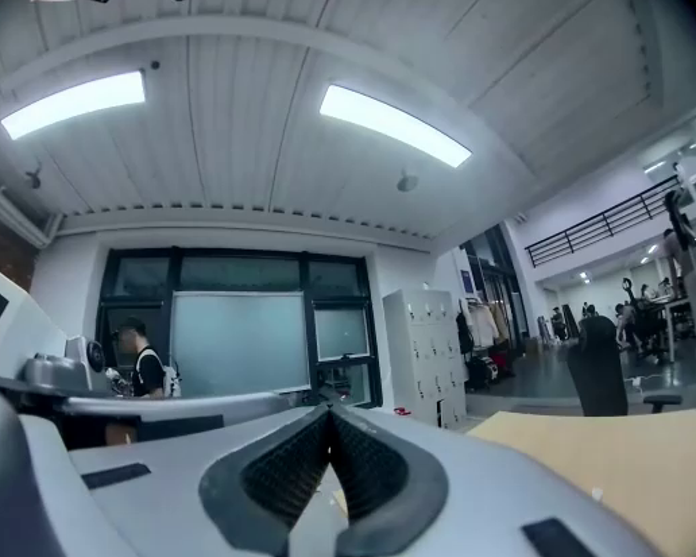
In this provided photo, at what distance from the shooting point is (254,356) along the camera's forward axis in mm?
2083

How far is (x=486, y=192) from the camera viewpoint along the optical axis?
90.32 inches

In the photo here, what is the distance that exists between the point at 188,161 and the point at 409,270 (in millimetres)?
3007

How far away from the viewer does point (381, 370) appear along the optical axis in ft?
8.40

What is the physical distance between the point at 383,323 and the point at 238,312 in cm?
181.8

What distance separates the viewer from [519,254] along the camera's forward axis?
5.43 m

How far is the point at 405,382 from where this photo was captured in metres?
2.12

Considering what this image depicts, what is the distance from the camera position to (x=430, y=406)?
77.87 inches

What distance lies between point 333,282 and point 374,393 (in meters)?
1.68

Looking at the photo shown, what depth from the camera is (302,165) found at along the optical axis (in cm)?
177.4

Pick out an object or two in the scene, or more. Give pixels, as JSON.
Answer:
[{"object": "table", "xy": [629, 476]}]

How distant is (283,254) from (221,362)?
156.1 cm

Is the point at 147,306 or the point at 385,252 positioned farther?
the point at 385,252

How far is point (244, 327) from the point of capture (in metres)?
2.16

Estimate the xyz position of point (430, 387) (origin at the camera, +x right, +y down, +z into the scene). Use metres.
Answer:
(0.968, 1.216, 2.058)

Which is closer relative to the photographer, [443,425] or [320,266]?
[443,425]

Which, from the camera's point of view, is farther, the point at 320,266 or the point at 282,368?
the point at 320,266

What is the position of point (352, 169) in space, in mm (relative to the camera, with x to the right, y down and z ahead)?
(56, -1063, 1907)
